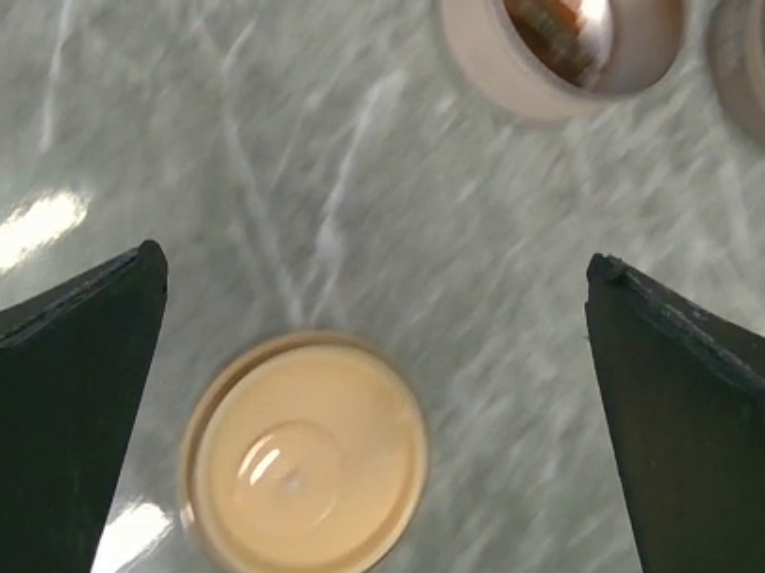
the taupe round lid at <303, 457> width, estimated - 10.8 centimetres
